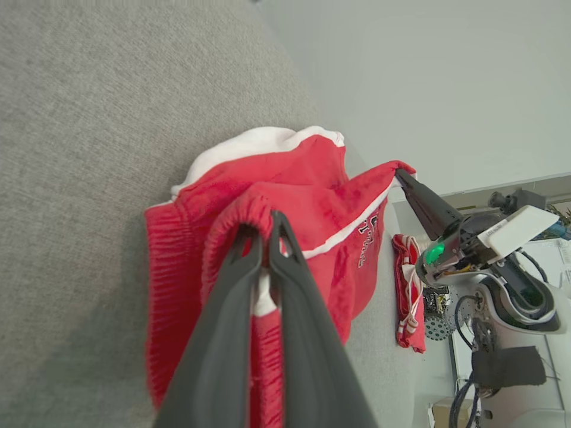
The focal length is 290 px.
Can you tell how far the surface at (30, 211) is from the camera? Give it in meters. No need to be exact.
Roughly 0.09 metres from the viewpoint.
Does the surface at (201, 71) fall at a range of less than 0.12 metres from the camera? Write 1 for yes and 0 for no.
0
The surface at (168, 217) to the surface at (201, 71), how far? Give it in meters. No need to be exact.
Just about 0.11 metres.
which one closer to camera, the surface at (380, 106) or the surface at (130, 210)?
The surface at (130, 210) sits closer.
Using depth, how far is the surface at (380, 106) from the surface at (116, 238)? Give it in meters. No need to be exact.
Somewhere around 0.79 metres.
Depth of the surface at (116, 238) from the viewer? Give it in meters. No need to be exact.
I'd estimate 0.12 metres.
